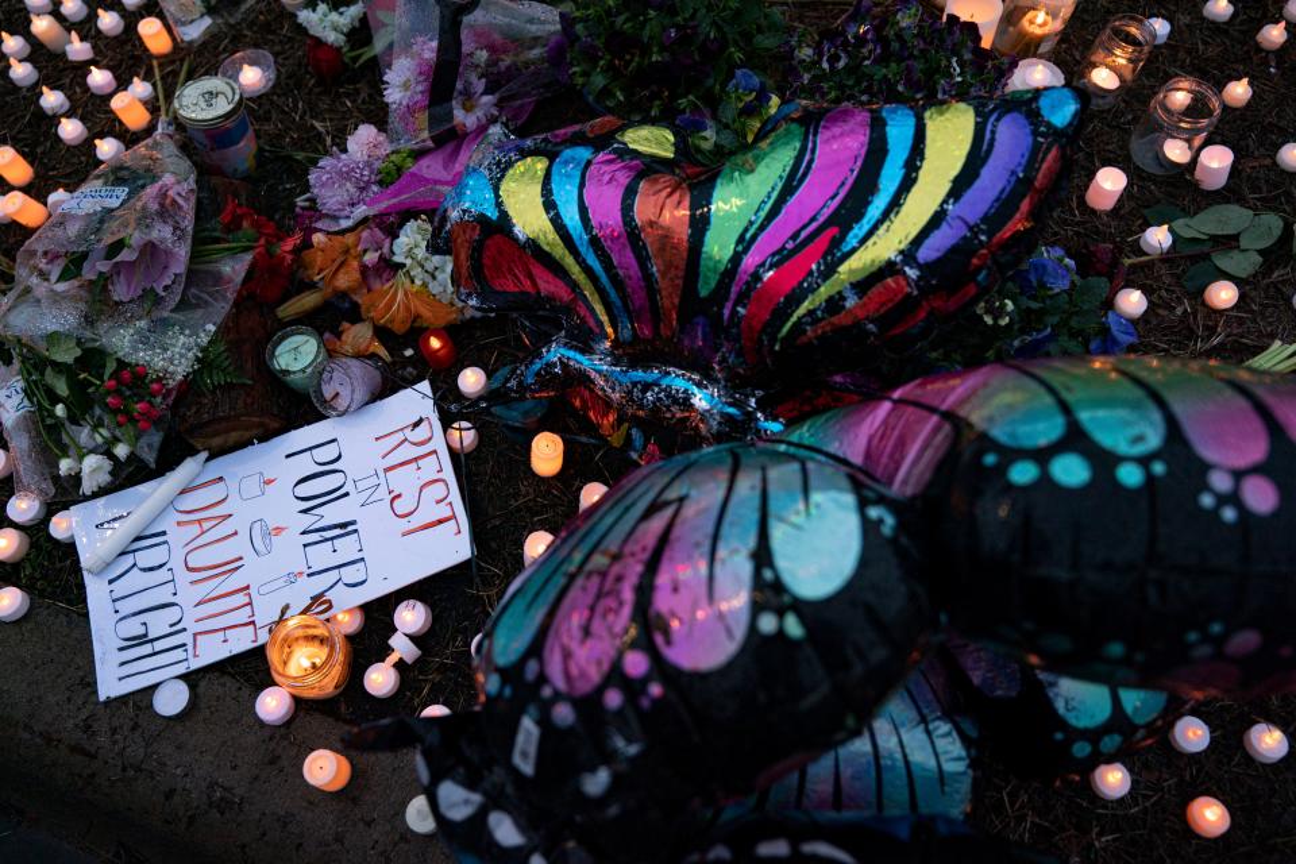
<question>Camera distance of the glass candle holder at <1175, 126>?
[A] 234 cm
[B] 138 cm</question>
<answer>B</answer>
<question>The white poster board at <273, 540> — depth?
[A] 85 cm
[B] 193 cm
[C] 128 cm</question>
<answer>C</answer>
<question>what is distance between the glass candle holder at <1175, 126> and the white poster board at <273, 540>
[A] 111 cm
[B] 53 cm
[C] 76 cm
[D] 36 cm</question>
<answer>A</answer>
